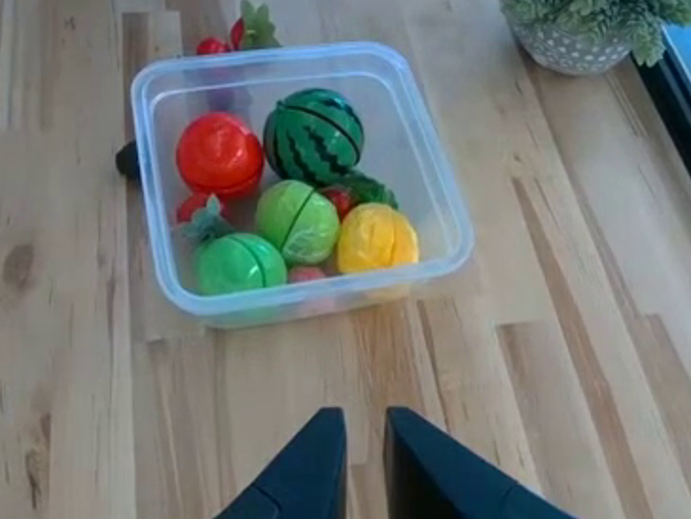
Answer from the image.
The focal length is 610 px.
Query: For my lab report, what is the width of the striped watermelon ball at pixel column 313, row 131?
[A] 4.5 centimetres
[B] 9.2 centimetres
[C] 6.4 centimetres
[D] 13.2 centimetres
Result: C
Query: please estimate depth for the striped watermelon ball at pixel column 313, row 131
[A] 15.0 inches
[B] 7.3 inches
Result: A
